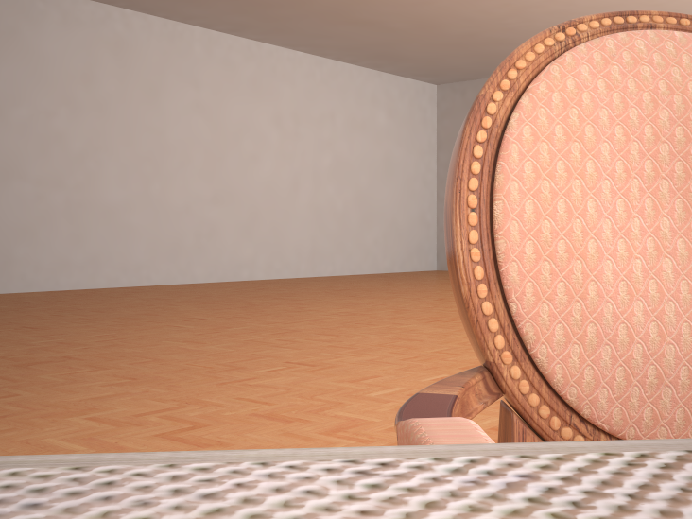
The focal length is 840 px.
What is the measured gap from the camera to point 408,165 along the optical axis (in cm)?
1723

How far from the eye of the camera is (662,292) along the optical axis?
0.66 m

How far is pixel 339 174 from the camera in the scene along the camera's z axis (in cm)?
1564

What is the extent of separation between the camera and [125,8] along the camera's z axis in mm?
12083

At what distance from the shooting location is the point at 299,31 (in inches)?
525

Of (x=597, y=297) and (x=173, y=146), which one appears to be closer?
(x=597, y=297)

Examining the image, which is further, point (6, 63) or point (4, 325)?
point (6, 63)

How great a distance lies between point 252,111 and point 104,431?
11259 mm

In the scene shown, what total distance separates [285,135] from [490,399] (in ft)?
46.3

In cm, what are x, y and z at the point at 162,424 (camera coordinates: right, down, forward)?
(-71, 64, 327)

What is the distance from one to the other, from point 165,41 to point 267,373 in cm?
932

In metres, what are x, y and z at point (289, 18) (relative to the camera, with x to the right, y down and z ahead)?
(-0.84, -3.61, 12.52)

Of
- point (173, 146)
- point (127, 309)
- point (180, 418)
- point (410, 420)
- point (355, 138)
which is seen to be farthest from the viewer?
point (355, 138)

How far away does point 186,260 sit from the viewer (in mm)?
13006

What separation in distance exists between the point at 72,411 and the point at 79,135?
8759 mm

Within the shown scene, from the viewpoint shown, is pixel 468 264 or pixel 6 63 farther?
pixel 6 63

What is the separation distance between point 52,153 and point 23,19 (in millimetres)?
1755

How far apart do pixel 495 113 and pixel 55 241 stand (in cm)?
1140

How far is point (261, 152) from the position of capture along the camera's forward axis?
557 inches

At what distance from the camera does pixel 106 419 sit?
3.38 meters

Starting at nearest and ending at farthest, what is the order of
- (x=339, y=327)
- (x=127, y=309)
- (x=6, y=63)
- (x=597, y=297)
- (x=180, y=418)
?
(x=597, y=297) < (x=180, y=418) < (x=339, y=327) < (x=127, y=309) < (x=6, y=63)

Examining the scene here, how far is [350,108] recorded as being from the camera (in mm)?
15820

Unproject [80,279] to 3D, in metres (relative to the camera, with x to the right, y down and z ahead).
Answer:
(-3.64, 0.27, 11.66)
